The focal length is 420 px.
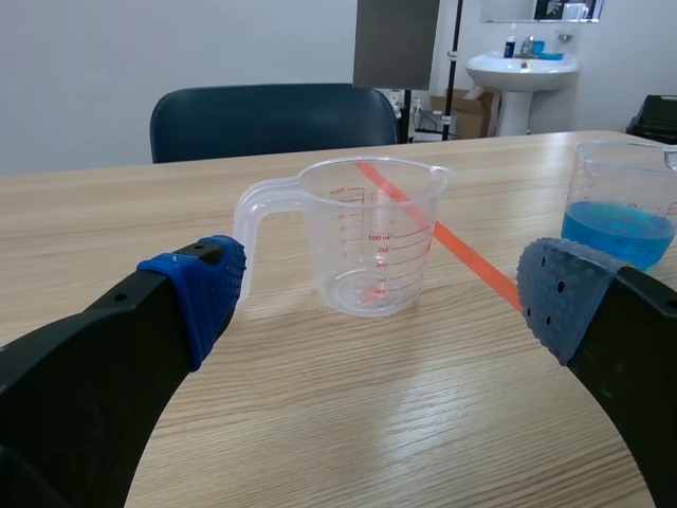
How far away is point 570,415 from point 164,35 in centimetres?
98.8

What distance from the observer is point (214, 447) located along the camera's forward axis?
0.630 ft

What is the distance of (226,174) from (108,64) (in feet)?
1.72

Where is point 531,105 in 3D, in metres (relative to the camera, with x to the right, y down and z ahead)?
(1.139, -0.941, 2.485)

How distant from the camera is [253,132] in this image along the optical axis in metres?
0.70

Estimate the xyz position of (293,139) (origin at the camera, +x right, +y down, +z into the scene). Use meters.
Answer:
(-0.084, -0.210, 0.715)

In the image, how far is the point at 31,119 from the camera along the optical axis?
2.633 ft

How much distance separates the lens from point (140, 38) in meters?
0.85

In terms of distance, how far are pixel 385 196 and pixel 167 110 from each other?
1.727 feet

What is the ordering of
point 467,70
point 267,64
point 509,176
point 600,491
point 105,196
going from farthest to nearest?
point 467,70
point 267,64
point 509,176
point 105,196
point 600,491

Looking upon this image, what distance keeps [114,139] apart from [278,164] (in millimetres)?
534

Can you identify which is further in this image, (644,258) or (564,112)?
(564,112)

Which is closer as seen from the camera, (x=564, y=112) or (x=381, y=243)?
(x=381, y=243)

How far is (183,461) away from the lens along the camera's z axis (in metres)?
0.18

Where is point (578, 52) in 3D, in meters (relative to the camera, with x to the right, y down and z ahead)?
(1.320, -1.172, 2.302)

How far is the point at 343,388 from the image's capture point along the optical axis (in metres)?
0.22

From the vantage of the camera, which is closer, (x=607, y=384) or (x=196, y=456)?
(x=607, y=384)

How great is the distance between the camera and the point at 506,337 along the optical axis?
0.856 feet

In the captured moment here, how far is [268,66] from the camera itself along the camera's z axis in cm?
100.0

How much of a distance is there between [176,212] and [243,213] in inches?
8.42

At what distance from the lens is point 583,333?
3.59 inches

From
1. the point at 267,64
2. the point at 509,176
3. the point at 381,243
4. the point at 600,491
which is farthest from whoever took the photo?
the point at 267,64

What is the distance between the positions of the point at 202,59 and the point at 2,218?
65.0cm
